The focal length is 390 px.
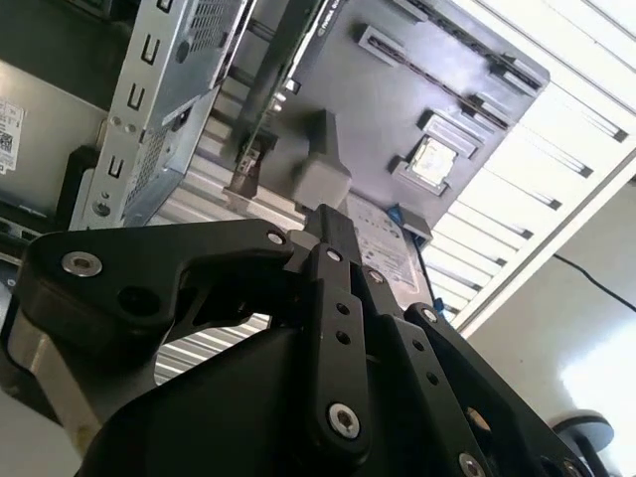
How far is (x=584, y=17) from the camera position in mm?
305

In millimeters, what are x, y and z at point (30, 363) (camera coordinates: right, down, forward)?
(-53, 23, 72)

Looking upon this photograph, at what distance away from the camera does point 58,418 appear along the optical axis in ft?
0.234

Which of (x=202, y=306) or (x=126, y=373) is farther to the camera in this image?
(x=202, y=306)

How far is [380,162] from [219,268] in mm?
287

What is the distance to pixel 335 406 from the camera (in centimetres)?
6.4

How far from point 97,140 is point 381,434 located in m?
0.198

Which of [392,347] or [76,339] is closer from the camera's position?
[76,339]

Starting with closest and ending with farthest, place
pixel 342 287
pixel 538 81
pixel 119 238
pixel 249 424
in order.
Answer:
1. pixel 249 424
2. pixel 119 238
3. pixel 342 287
4. pixel 538 81

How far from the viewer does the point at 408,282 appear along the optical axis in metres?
0.294

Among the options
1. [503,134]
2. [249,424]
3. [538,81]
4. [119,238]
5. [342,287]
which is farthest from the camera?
[503,134]

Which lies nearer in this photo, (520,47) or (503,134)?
(520,47)

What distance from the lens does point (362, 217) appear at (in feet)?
1.109

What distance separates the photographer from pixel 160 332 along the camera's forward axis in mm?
68

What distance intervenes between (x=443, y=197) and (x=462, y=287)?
0.420ft

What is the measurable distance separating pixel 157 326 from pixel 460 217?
0.374 meters

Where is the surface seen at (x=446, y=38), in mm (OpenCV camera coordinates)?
(101, -156, 306)

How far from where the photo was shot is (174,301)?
74 millimetres

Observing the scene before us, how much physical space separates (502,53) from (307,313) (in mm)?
312

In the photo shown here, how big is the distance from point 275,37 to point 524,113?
22.0 cm

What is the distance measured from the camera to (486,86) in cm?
32.3

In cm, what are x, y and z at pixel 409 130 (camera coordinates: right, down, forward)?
(8.1, -9.4, 34.4)

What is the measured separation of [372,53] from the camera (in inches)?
12.27
